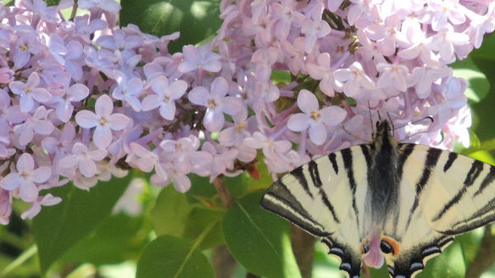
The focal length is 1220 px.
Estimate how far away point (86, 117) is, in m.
0.296
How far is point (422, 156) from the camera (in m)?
0.314
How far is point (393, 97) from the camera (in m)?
0.296
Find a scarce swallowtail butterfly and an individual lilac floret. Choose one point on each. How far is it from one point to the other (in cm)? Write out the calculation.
Scarce swallowtail butterfly: at (392, 204), depth ≈ 32.9 cm
Individual lilac floret: at (314, 117), depth ≈ 29.7 cm
Difference across the image ≈ 3.0 cm
Depth difference = 32.9 - 29.7 = 3.2 cm
Total distance = sqrt(difference across the image^2 + depth difference^2) = sqrt(3.0^2 + 3.2^2) = 4.4 cm
